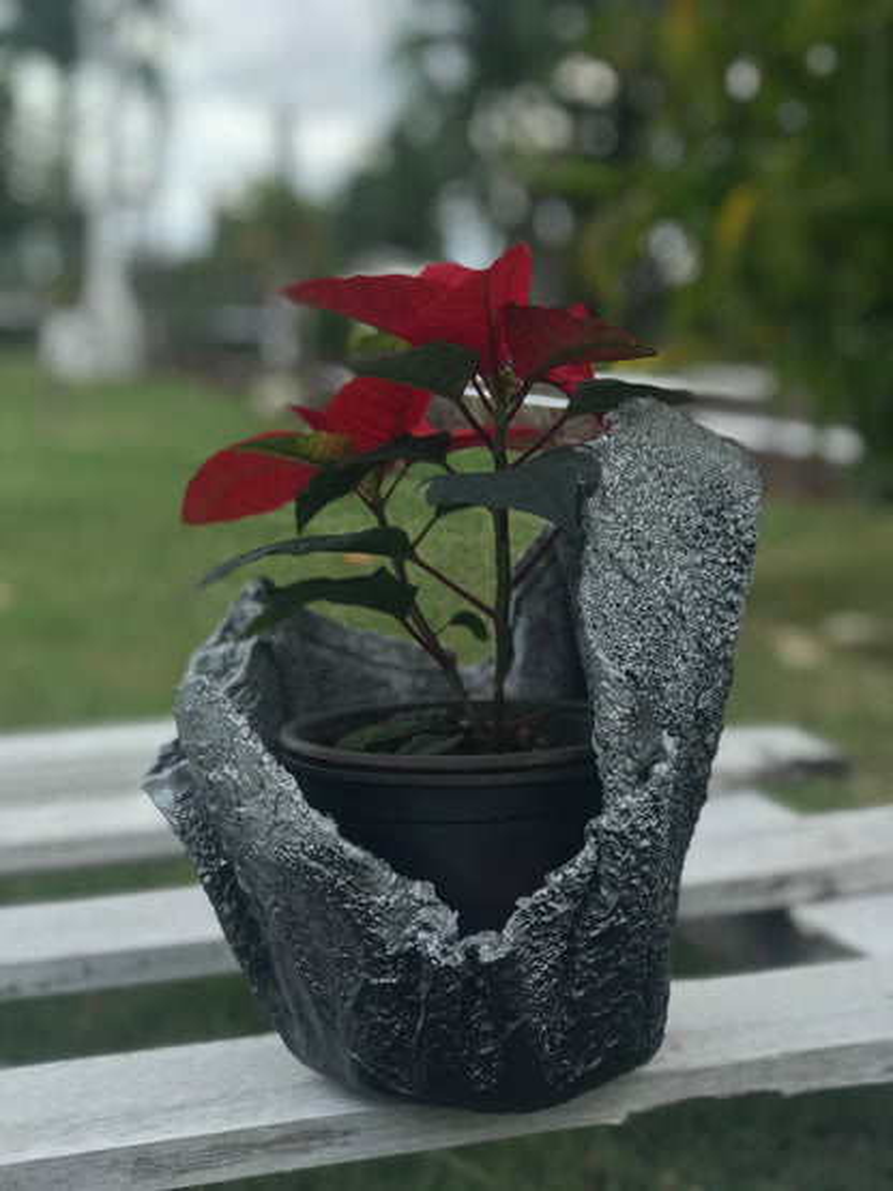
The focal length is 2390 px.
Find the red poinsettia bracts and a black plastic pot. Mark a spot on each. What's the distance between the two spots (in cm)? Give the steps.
Red poinsettia bracts: pixel (402, 404), depth ≈ 115.9 cm
Black plastic pot: pixel (456, 807), depth ≈ 111.6 cm
Difference in the image plane ≈ 19.4 cm
Depth difference = 115.9 − 111.6 = 4.3 cm
Distance = √(difference in the image plane² + depth difference²) = √(19.4² + 4.3²) = 19.9 cm
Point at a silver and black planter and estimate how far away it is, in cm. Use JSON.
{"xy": [584, 910], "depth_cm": 108.5}
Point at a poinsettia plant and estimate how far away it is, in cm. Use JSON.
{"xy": [393, 438], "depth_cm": 114.5}
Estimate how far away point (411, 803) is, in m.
1.12
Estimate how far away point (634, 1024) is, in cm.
113.8
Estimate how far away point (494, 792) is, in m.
1.12
